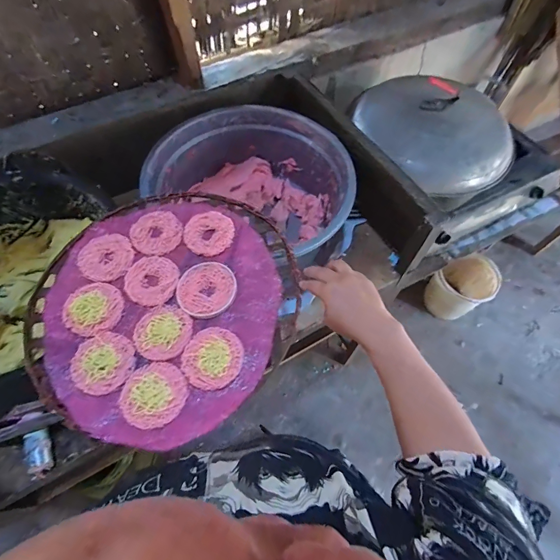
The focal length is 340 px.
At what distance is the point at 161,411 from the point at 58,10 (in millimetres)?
843

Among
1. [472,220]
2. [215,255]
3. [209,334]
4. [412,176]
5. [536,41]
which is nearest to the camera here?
[209,334]

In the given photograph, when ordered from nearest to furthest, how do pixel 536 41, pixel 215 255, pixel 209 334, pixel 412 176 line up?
pixel 209 334
pixel 215 255
pixel 412 176
pixel 536 41

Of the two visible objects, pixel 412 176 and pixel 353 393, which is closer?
pixel 412 176

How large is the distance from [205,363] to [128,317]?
0.14 meters

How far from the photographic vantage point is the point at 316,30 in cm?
107.6

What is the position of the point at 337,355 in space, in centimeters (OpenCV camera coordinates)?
(24.1, 31.7, 143.8)

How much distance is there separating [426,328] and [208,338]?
1319mm

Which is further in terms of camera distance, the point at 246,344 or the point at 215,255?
the point at 215,255

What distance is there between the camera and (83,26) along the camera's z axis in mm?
760

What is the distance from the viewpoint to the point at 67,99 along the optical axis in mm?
860

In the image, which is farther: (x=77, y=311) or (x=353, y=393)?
(x=353, y=393)

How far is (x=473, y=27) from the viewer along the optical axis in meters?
1.24

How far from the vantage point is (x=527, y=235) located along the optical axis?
1659 millimetres

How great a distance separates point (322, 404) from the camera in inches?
51.25

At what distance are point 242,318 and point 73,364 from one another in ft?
0.75

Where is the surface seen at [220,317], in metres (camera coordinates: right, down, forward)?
(-0.085, 0.055, 0.494)

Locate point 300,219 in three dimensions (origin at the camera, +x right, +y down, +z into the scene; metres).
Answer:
(0.051, -0.149, 0.845)

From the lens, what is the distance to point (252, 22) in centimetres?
95.2

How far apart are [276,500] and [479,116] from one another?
998 millimetres

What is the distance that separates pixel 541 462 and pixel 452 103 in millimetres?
1322

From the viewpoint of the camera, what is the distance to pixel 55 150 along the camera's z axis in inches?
26.92

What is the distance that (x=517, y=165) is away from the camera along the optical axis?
1.19 m
